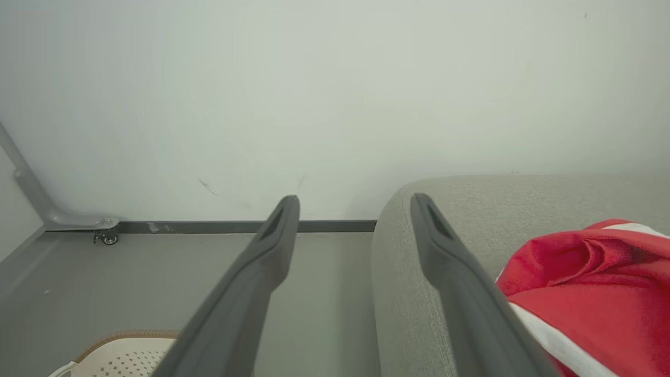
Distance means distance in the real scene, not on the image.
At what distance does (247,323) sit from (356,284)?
72.7cm

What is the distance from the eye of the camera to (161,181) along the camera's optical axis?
81.3cm

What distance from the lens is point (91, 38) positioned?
24.45 inches

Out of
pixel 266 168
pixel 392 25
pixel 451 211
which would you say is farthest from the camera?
pixel 266 168

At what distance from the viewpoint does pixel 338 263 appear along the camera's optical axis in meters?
0.811

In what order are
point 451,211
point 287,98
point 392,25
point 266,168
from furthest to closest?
point 266,168
point 287,98
point 392,25
point 451,211

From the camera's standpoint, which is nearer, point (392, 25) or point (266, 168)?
point (392, 25)

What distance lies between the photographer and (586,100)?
651mm

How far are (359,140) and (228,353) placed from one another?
0.702 meters

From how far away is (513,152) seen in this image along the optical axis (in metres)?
0.738

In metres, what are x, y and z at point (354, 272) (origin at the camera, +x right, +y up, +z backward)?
(0.054, -0.238, -0.786)

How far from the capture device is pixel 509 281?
266 mm

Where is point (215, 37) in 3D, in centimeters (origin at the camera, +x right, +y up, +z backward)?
(-25.1, 31.5, -61.7)

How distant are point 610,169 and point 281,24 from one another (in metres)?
0.925

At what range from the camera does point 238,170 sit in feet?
2.596

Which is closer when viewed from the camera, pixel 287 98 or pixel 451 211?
pixel 451 211

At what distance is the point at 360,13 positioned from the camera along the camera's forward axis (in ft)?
1.918

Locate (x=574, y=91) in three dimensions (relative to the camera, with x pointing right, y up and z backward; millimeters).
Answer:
(549, 223, -641)

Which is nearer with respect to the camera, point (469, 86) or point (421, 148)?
point (469, 86)

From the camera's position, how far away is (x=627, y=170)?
0.744 m

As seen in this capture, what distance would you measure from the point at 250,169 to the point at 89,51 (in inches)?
16.83

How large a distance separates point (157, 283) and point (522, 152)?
103.9cm

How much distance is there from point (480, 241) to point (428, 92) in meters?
0.418
